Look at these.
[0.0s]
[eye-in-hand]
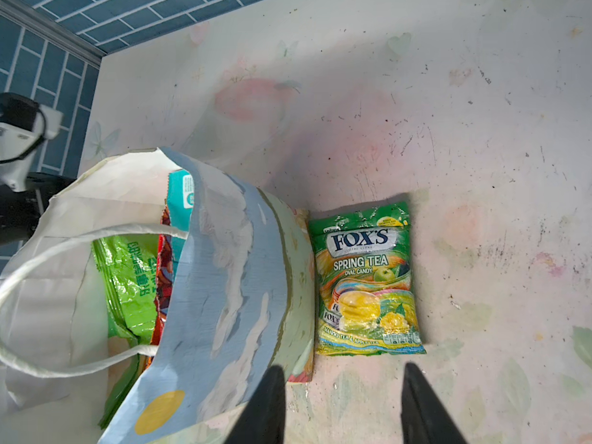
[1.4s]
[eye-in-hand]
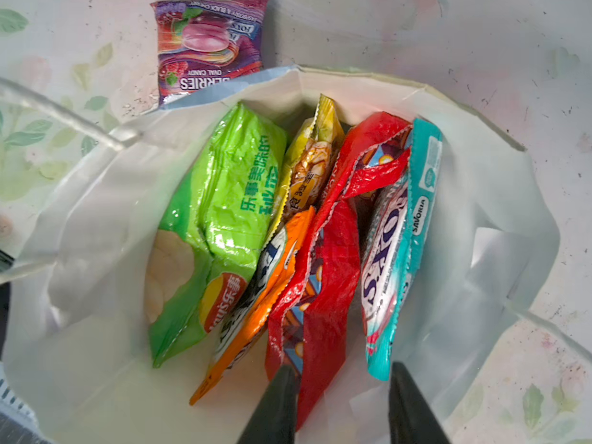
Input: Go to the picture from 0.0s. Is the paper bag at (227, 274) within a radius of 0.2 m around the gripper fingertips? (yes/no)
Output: Yes
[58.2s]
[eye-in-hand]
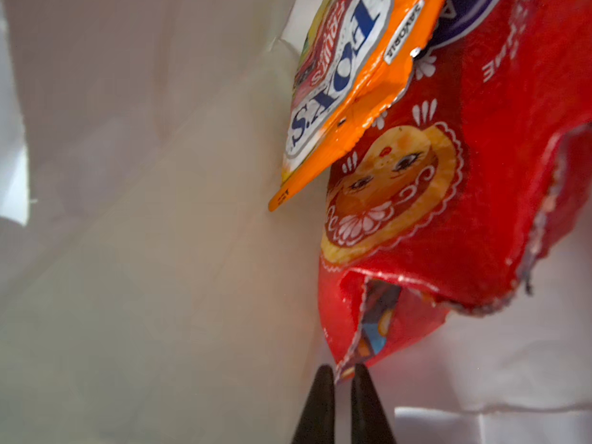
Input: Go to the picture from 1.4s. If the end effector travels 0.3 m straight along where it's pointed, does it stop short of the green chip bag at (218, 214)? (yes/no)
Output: No
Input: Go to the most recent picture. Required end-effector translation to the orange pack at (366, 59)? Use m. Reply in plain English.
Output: To land the fingertips on the orange pack at (366, 59), translate the gripper 0.014 m right, 0.075 m up and 0.075 m forward.
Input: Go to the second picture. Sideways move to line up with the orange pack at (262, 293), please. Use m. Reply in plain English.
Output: The lateral shift required before the jaws line up with the orange pack at (262, 293) is 0.046 m left.
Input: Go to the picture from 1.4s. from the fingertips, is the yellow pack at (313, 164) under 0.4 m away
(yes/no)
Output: Yes
